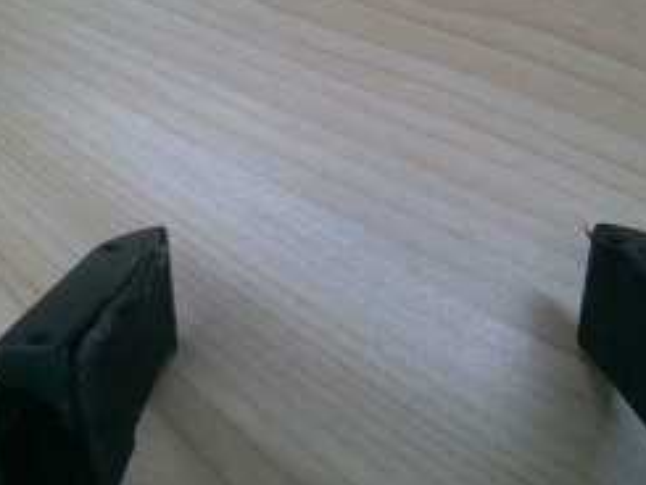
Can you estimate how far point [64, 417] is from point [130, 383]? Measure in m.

Roughly 0.012m

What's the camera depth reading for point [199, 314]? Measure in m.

Roughly 0.108m

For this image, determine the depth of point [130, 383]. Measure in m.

Roughly 0.074m

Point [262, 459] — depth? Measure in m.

Roughly 0.097m

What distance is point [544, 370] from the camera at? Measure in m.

Roughly 0.105m

